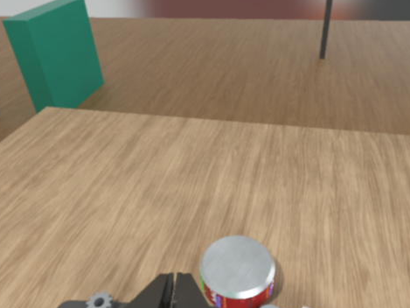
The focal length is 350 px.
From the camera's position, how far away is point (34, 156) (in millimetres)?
661

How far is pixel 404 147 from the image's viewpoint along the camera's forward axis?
2.014 feet

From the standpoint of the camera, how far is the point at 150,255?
0.46 metres

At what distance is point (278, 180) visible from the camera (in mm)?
561

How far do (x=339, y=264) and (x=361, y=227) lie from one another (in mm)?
74

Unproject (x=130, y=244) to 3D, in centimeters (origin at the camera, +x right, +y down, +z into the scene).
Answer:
(-9.9, 12.1, 47.2)

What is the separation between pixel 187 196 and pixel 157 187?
55 millimetres

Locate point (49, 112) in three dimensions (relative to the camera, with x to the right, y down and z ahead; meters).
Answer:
(-0.353, -0.094, 0.804)

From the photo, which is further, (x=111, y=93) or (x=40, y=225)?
(x=111, y=93)

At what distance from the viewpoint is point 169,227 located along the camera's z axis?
1.619 ft

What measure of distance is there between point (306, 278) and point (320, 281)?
1.6 centimetres

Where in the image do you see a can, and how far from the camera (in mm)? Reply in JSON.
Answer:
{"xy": [237, 273], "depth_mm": 383}

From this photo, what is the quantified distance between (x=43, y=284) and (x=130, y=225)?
0.13m

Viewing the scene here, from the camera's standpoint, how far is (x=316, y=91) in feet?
8.72

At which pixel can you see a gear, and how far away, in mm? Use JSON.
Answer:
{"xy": [101, 302], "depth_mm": 393}

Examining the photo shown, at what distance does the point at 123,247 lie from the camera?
18.47 inches

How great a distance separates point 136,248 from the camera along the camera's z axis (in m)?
0.47
